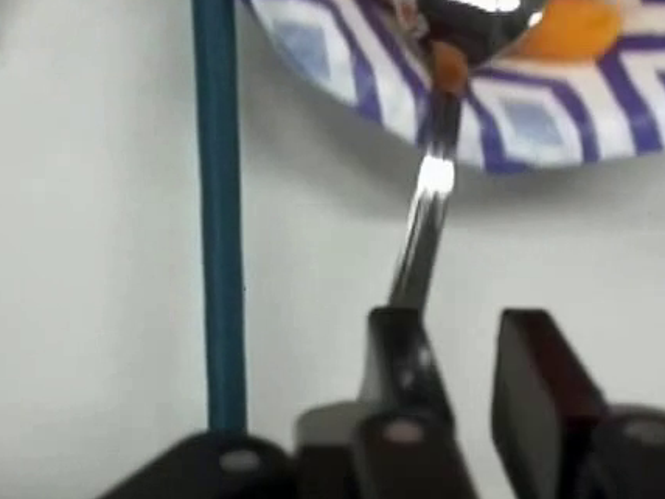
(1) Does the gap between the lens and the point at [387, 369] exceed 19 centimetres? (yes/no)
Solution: No.
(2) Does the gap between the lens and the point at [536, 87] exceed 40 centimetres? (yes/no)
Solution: No.
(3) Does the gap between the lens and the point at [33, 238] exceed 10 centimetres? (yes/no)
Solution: Yes.
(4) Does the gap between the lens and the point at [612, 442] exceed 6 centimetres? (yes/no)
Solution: Yes.
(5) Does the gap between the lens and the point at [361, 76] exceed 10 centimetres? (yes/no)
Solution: Yes.
